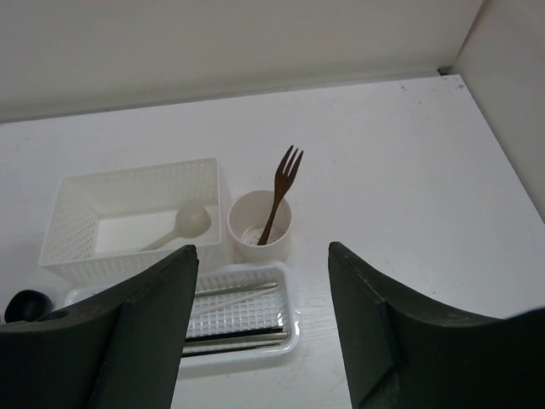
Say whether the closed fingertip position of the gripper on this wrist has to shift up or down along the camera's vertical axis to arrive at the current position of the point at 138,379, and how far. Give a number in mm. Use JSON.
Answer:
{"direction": "down", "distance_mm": 25}

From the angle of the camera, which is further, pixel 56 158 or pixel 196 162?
pixel 56 158

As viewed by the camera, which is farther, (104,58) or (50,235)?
(104,58)

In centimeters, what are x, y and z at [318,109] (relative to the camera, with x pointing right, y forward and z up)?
(7.6, 58.5, 16.9)

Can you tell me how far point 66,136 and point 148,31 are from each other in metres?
0.234

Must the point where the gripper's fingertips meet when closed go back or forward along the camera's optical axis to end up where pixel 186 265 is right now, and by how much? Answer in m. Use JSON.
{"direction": "back", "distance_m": 0.021}

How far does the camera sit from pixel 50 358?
0.173ft

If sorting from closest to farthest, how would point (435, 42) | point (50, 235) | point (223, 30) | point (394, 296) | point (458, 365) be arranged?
point (458, 365) → point (394, 296) → point (50, 235) → point (223, 30) → point (435, 42)

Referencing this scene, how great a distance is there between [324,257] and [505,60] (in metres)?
0.416

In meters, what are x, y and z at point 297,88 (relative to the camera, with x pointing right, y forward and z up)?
(0.044, 0.628, 0.222)

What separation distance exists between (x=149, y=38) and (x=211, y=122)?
0.527 feet

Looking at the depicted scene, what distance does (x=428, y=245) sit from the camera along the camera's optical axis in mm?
446

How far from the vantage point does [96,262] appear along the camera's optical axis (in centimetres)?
36.2

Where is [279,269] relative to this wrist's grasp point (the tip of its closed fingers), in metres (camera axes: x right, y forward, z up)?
(0.012, 0.252, -0.055)

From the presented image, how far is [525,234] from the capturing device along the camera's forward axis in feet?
1.465

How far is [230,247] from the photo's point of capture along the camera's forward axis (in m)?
0.395

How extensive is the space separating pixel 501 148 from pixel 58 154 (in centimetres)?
72.4

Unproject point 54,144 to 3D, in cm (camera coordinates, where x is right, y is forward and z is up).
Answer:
(-38.1, 57.8, 10.9)

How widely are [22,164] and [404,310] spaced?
67.1 centimetres

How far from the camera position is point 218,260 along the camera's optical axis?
1.276ft

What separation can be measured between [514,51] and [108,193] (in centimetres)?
61.7

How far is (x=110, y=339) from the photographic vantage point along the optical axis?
0.232ft

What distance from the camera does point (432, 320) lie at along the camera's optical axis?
0.207ft

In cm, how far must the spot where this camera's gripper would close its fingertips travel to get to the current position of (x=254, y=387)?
28.8

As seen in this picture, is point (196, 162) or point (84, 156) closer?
point (196, 162)

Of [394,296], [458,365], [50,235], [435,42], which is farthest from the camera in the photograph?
[435,42]

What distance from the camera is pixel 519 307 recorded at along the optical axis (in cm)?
40.1
